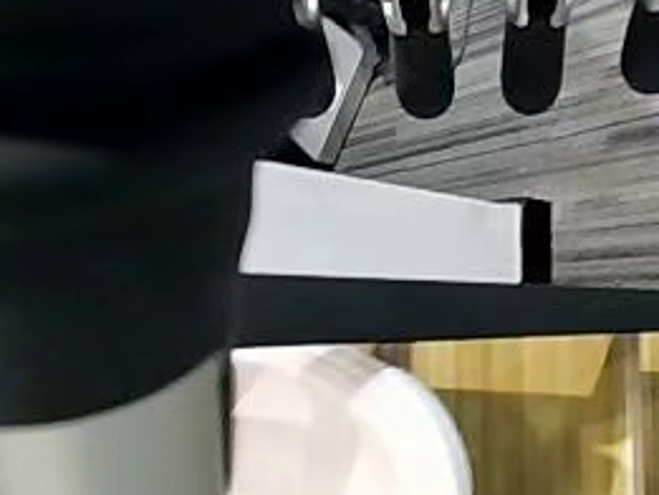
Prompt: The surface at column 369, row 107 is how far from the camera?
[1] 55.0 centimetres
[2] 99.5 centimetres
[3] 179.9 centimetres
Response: [2] 99.5 centimetres

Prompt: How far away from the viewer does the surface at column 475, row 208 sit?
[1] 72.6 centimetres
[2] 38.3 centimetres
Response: [1] 72.6 centimetres

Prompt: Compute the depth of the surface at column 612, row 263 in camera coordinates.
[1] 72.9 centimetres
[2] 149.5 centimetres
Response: [1] 72.9 centimetres

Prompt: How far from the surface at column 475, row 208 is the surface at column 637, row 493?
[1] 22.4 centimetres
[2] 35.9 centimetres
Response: [2] 35.9 centimetres

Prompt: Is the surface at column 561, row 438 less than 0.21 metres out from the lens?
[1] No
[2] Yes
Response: [1] No

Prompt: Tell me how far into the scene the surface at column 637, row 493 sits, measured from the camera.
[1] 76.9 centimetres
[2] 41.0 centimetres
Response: [2] 41.0 centimetres

